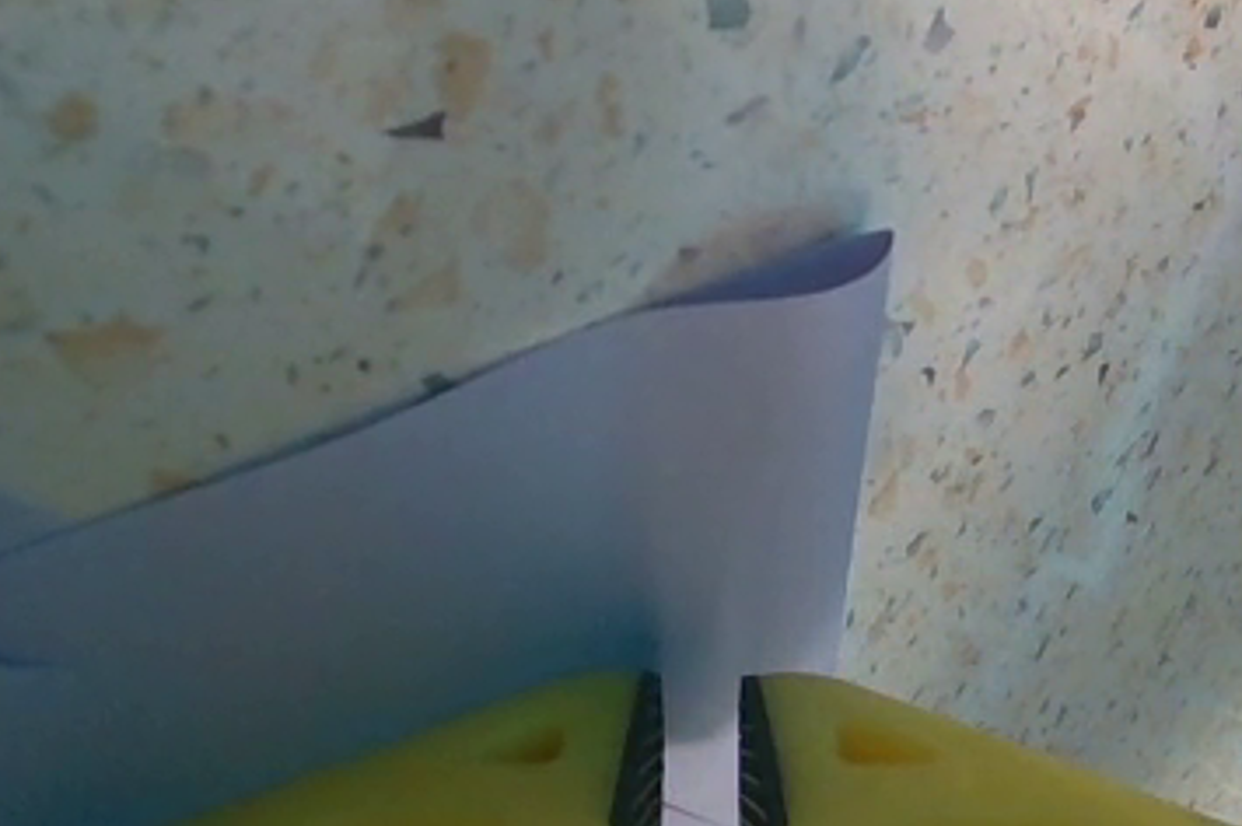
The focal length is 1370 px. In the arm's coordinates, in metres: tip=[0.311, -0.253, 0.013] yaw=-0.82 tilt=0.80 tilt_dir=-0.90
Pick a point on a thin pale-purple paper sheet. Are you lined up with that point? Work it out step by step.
Thin pale-purple paper sheet: at (627, 498)
Where the gripper would land if lowered vertically: (663, 709)
Gap right in the picture ≈ -0.002 m
Gap up in the picture ≈ 0.021 m
Picture right, in the arm's axes = (cos(yaw), sin(yaw)) = (cos(-0.82), sin(-0.82)) = (0.682, -0.731)
Picture up, in the arm's axes = (-sin(yaw), cos(yaw)) = (0.731, 0.682)
Move = gap right · picture right + gap up · picture up = -0.002 · (0.682, -0.731) + 0.021 · (0.731, 0.682) = (0.014, 0.016) m
Goal = tip + move = (0.311, -0.253) + (0.014, 0.016) = (0.325, -0.237) m
Length of the move = √(0.014² + 0.016²) = 0.021 m
Lined up (within 0.02 m)? 0.021 ≥ 0.02, so no
